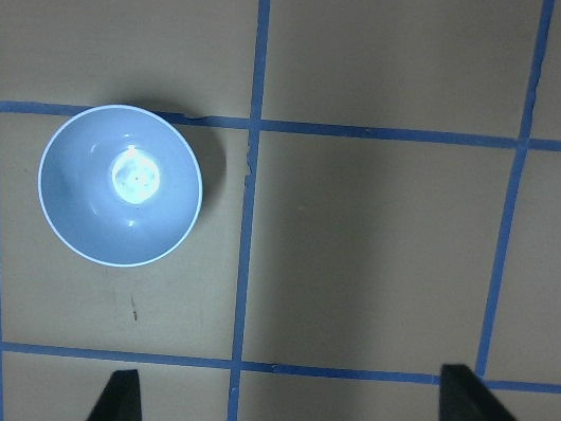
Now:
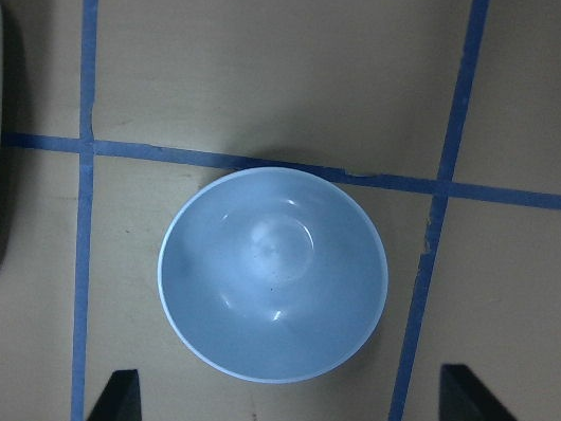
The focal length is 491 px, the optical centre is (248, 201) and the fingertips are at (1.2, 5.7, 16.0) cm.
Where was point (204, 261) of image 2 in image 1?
[80, 185]
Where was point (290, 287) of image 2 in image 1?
[145, 201]
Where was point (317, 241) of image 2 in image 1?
[160, 166]
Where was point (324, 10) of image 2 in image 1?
out of view
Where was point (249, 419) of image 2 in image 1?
[130, 316]
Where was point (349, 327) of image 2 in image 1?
[182, 222]
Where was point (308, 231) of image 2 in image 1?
[154, 158]
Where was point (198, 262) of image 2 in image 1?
[75, 186]
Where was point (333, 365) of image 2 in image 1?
[174, 247]
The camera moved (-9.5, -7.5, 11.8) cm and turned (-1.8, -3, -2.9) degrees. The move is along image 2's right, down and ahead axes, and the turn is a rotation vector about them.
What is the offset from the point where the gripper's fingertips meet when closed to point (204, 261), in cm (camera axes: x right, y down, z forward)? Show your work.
Match in image 1: (80, 185)
Lens distortion: small
Without the rotation = (80, 185) rotated by (1.8, 3, 2.9) degrees = (109, 162)
Disparity in y = 162 - 261 = -99 px
Pixels from centre = 162 - 201 = -39 px
Depth = (focal length × move down - pixels from centre × move ahead) / disparity = (491 × (-7.5) - (-39) × 11.8) / (-99) = (-3682.5 - (-460.2)) / (-99) = -3222.3 / (-99) = 32.5 cm
Right of the camera = (x - centre x) × depth / focal length = (204 - 248) × 32.5 / 491 = -2.9 cm
Down from the camera = (y - centre y) × depth / focal length = (261 - 201) × 32.5 / 491 = 4.0 cm
From the fingertips = (right, down, depth) - fingertips = (-2.9, 4.0, 32.5) - (1.2, 5.7, 16.0) = (-4.1, -1.7, 16.5) cm
Between the fingers? no
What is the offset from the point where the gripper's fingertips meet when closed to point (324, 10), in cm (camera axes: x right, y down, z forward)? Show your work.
Match in image 1: out of view, so can't triangulate
Depth by eye ≈ 30.5 cm
Right of the camera = (x - centre x) × depth / focal length = (324 - 248) × 30.5 / 491 = 4.7 cm
Down from the camera = (y - centre y) × depth / focal length = (10 - 201) × 30.5 / 491 = -11.9 cm
From the fingertips = (right, down, depth) - fingertips = (4.7, -11.9, 30.5) - (1.2, 5.7, 16.0) = (3.5, -17.6, 14.5) cm
Between the fingers? no
